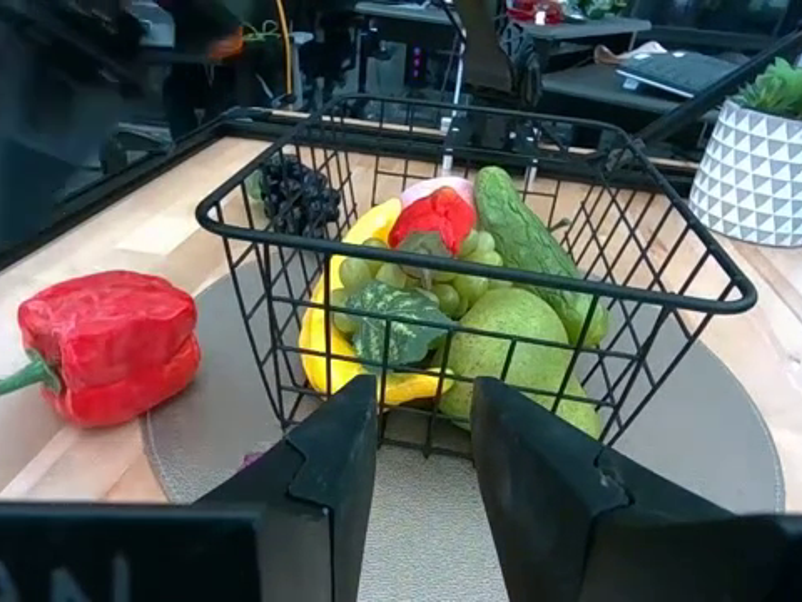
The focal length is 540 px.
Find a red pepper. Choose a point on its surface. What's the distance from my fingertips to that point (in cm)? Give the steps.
Where the fingertips would meet: pixel (427, 401), depth ≈ 11.0 cm
Red pepper: pixel (107, 325), depth ≈ 27.8 cm
Ahead = object depth - fingertip depth = 27.8 - 11.0 = 16.8 cm
Right of the fingertips ≈ -14.9 cm
Down from the fingertips ≈ -0.9 cm
Distance = sqrt(ahead^2 + right^2 + down^2) = sqrt(16.8^2 + (-14.9)^2 + (-0.9)^2) = 22.5 cm
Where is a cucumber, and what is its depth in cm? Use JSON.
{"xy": [530, 249], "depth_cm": 32.3}
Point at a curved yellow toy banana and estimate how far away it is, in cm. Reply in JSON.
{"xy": [411, 387], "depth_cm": 27.4}
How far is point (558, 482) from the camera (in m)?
0.065
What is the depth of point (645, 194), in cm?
64.0
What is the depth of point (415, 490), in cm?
27.5
